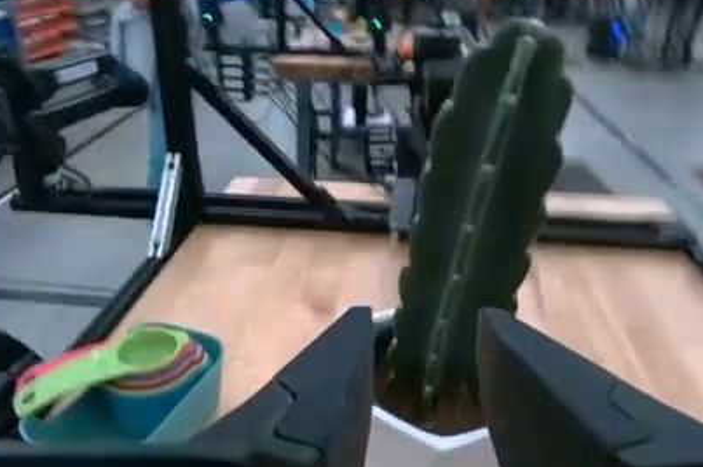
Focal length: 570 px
Estimate the sideways and vertical offset of the green measuring cup from the gripper's line of sight.
=> Correction is 21.0 cm left and 20.0 cm down.
How far left or right should I steer the arm to line up with the cactus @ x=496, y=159?
=> Approximately 4.9 cm right.
Tell me how much farther the gripper must advance to line up with the green measuring cup.
=> 31.1 cm ahead.
Does the TCP fall short of the cactus after 11 cm along its heading? (Y/N)
=> Y
